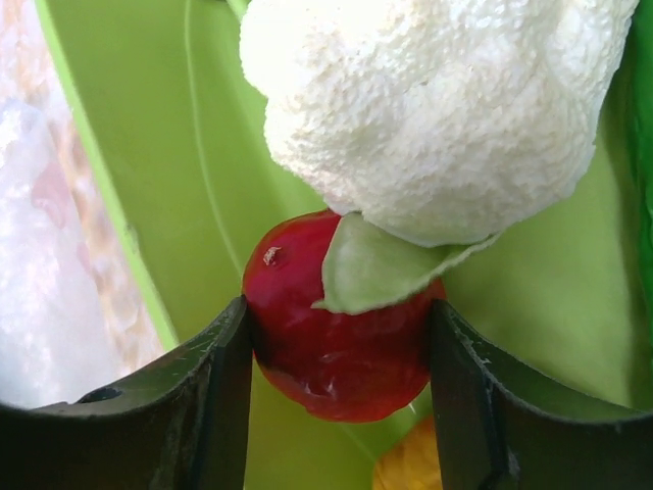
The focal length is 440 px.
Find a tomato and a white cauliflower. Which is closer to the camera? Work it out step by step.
Tomato: pixel (342, 361), depth ~ 12.4 cm
White cauliflower: pixel (436, 96), depth ~ 10.1 cm
Depths: 10.1 < 12.4
Closer: white cauliflower
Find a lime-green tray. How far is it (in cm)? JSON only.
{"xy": [198, 193], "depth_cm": 19.0}
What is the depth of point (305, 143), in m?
0.114
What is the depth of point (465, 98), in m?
0.099
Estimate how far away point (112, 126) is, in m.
0.176
